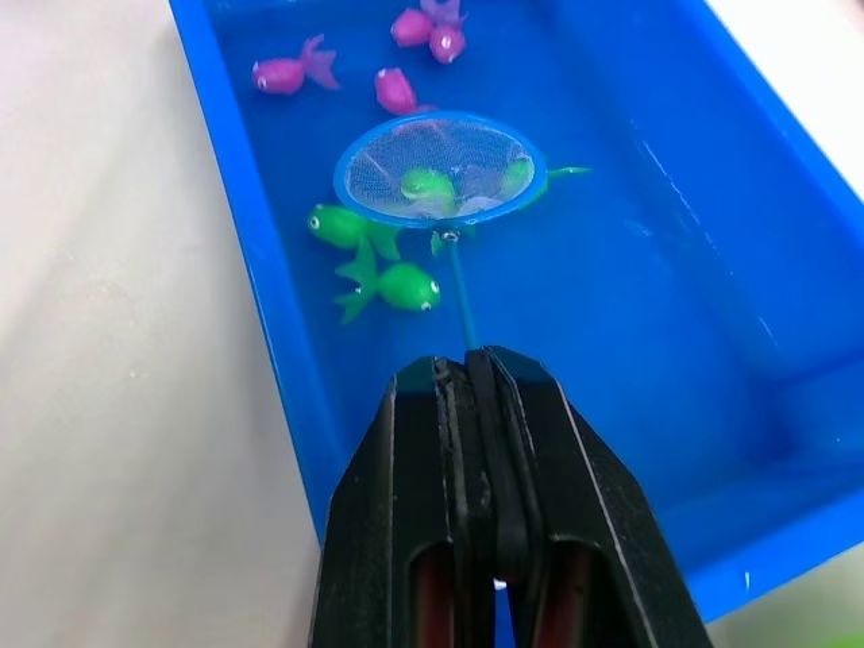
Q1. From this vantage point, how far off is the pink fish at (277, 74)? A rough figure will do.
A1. Approx. 9 in.

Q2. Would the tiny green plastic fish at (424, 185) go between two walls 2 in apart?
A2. Yes.

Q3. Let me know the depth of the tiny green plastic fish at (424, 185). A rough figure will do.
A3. Approx. 7 in.

